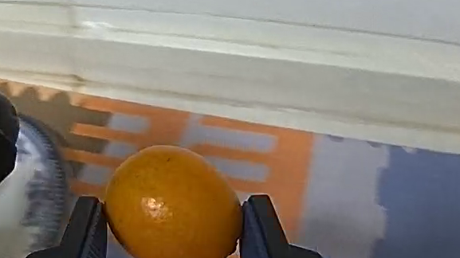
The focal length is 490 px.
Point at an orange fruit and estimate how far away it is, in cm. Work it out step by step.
Location: (171, 206)
Edges: (130, 254), (215, 169)
Size in the image = sqrt((215 - 130)^2 + (254 - 169)^2) = 120 px
True size: about 3.0 cm
Depth = focal length * true size / size in the image = 490 * 3.0 / 120 = 12.2 cm
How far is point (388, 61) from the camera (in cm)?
30.5
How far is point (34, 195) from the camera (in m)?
0.284
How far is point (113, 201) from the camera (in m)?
0.120
